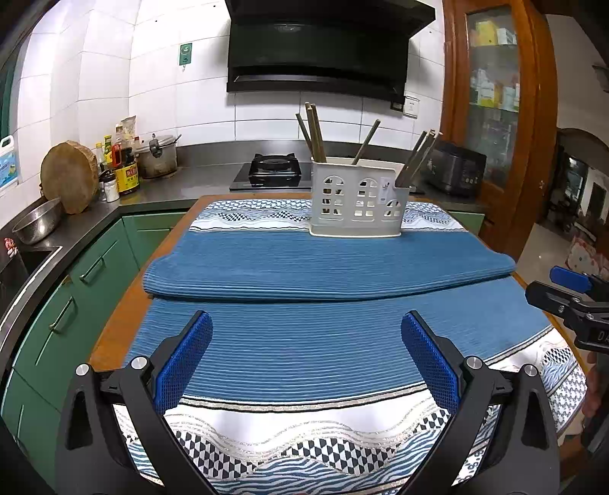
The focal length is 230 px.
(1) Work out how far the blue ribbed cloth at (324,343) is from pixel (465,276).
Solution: 27.7cm
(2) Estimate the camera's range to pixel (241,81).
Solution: 88.3cm
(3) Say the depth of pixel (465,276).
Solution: 34.1cm
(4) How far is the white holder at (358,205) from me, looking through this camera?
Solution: 42.0cm
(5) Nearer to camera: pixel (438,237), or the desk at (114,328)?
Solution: the desk at (114,328)
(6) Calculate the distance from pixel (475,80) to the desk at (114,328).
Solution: 167.2cm
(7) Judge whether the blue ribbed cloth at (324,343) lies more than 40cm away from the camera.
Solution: no
